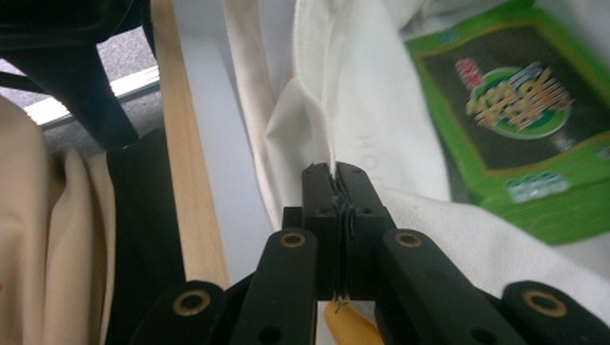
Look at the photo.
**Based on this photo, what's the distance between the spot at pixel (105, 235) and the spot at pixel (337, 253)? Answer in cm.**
31.2 cm

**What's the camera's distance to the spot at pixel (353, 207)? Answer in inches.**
3.2 in

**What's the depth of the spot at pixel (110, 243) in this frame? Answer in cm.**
30.4 cm

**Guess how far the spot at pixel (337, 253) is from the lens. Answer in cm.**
8.1 cm

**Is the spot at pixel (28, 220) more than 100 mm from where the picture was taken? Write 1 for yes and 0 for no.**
1

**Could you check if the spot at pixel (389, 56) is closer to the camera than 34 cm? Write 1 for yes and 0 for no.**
1

